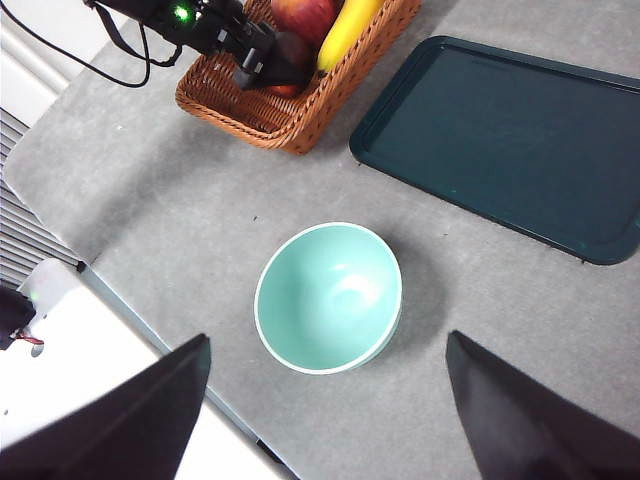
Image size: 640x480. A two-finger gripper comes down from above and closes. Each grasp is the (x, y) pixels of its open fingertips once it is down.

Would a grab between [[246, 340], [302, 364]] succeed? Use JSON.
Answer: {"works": false, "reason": "finger_hits_object"}

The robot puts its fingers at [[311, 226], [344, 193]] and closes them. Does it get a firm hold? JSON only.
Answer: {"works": false, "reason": "misses"}

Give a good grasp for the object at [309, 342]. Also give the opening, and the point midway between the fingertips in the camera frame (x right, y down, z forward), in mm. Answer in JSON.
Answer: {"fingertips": [[257, 279], [318, 298]], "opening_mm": 66, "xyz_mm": [-37, 45, 402]}

